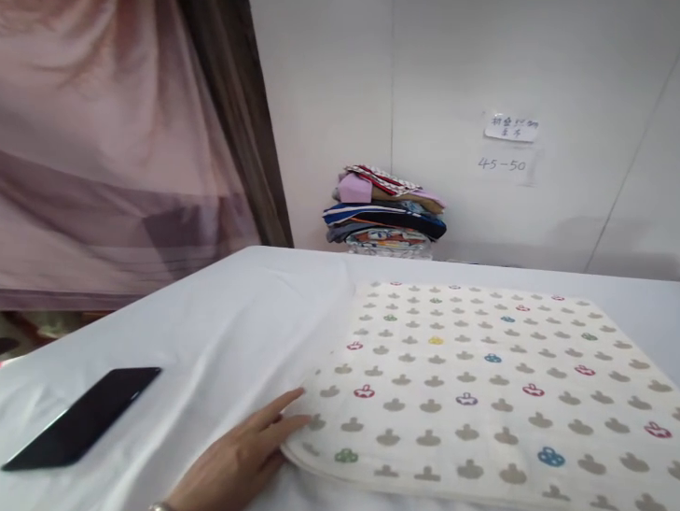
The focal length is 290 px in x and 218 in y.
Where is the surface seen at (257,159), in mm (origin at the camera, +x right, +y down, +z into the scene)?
(-416, -679, 1717)

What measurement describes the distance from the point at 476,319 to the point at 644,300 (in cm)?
40.8

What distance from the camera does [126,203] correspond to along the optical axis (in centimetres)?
136.1

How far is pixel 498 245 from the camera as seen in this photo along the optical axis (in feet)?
4.24

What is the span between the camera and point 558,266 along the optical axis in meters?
1.25

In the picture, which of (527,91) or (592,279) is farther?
(527,91)

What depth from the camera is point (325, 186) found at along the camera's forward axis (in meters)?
1.34

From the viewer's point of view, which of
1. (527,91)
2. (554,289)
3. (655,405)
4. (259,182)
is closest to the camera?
(655,405)

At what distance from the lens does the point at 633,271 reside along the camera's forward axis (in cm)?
114.6

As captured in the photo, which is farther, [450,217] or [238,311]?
[450,217]

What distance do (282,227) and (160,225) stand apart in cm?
68.3

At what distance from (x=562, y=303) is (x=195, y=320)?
788mm

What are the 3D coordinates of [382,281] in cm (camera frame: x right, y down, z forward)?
(10.9, 8.8, 72.2)

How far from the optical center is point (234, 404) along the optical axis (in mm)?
452

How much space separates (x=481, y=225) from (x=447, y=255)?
0.26 meters

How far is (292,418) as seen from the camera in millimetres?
394

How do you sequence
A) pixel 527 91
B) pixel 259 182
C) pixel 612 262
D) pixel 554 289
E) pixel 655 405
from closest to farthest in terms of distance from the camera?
pixel 655 405, pixel 554 289, pixel 527 91, pixel 612 262, pixel 259 182

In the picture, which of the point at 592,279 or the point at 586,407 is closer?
the point at 586,407

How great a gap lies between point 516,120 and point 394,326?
1.15 m

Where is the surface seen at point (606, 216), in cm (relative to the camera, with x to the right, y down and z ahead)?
(119.5, -23.8, 106.5)

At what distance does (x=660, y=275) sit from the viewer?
1.12m

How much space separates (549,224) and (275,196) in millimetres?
1498

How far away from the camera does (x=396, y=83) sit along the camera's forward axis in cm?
108.2
